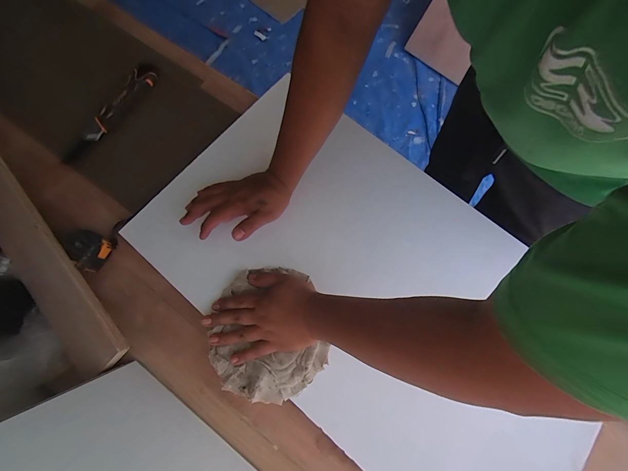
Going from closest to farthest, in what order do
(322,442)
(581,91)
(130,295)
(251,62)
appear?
(581,91), (322,442), (130,295), (251,62)

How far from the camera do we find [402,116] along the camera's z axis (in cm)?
133.6

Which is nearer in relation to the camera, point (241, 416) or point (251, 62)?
point (241, 416)

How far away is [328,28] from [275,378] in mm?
454

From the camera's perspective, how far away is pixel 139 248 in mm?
525

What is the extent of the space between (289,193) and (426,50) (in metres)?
1.34

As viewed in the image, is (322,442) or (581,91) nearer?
(581,91)

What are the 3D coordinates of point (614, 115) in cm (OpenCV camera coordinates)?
(16.7, -6.6, 16.3)

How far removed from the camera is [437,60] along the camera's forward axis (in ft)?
4.53

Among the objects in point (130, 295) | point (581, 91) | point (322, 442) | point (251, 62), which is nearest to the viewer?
point (581, 91)

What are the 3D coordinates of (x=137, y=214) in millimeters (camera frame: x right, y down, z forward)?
(-295, -35, 491)

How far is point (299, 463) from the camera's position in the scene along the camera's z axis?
0.43 metres

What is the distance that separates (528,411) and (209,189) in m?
0.46

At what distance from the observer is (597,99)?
16.6 cm

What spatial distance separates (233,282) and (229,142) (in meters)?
0.26

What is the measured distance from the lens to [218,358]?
1.396 feet

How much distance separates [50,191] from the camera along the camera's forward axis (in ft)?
1.66

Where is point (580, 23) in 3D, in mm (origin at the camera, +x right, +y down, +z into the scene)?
(135, -107, 148)

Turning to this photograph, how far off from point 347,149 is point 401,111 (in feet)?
2.90

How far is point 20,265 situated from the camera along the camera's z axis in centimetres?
45.2

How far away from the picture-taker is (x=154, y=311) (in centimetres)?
47.5

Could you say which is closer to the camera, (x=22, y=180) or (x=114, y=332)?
(x=114, y=332)

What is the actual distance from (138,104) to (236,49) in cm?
101.4
